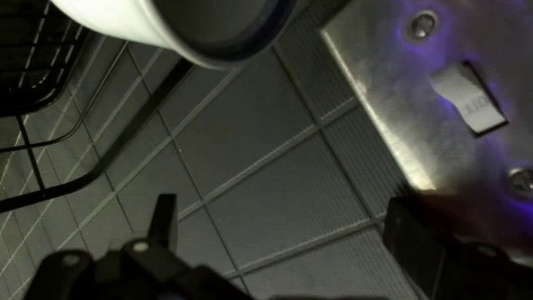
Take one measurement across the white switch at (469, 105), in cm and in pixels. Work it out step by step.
Physical size ≈ 2.5 cm
Endpoints: (445, 68), (487, 131)
Size in the image = √((487 − 445)² + (131 − 68)²) = 76 px
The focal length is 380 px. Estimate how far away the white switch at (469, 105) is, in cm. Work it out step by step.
Depth = focal length × physical size / size in the image = 380 × 2.5 / 76 = 12.5 cm
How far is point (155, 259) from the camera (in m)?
0.107
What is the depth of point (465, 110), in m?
0.127
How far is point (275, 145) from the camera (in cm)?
19.5
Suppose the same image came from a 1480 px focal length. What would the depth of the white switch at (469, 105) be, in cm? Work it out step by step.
Depth = focal length × physical size / size in the image = 1480 × 2.5 / 76 = 48.7 cm
